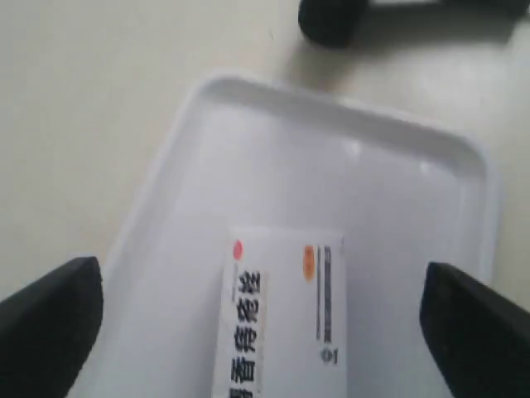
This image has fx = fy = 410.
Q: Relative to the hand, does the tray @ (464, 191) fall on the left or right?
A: Right
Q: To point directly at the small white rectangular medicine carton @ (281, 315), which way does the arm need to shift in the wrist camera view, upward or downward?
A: Down
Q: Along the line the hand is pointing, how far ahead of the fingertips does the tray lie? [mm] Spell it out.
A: One hundred sixteen millimetres
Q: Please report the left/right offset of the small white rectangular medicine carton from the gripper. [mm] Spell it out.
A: Six millimetres right
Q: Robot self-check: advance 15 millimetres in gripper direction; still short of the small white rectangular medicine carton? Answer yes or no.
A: Yes
